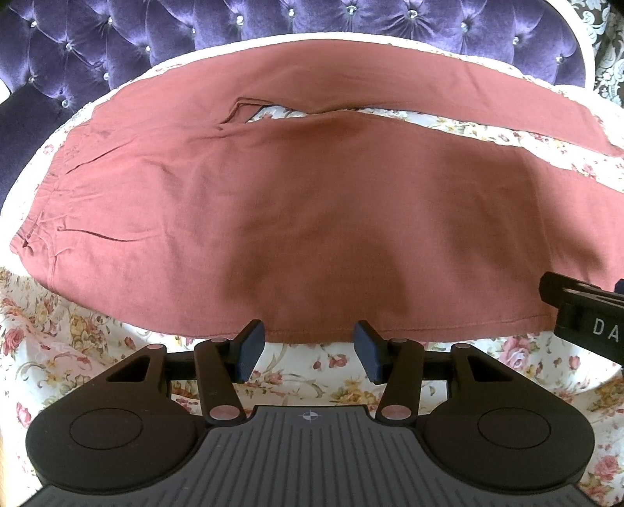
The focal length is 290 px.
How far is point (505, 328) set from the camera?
17.4 centimetres

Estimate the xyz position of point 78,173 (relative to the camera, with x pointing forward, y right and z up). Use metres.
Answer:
(0.273, -0.297, 0.113)

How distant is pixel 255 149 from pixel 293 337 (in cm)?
17.4

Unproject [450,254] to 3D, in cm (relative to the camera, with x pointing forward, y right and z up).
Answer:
(20.5, 10.7, 0.5)

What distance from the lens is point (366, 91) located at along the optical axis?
298mm

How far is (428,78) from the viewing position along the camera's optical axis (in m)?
0.306

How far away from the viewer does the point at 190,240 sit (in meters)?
0.232

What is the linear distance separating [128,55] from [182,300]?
1.796ft

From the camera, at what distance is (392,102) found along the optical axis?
0.287 metres

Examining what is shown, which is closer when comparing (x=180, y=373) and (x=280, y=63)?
(x=180, y=373)

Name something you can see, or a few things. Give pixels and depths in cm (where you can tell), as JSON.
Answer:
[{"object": "rust-red pants", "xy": [296, 203], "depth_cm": 23.4}, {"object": "waistband", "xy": [35, 230]}, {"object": "floral bedsheet", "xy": [312, 370], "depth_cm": 17.9}]

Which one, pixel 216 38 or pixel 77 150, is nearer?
pixel 77 150

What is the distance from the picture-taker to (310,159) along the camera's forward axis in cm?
24.6

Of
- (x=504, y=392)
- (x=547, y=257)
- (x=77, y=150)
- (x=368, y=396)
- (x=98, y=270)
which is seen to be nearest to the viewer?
(x=504, y=392)

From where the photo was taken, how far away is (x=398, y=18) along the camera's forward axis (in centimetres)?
32.8

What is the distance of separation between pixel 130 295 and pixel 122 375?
0.590 ft

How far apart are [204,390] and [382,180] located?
0.705 feet

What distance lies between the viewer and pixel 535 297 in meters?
0.180
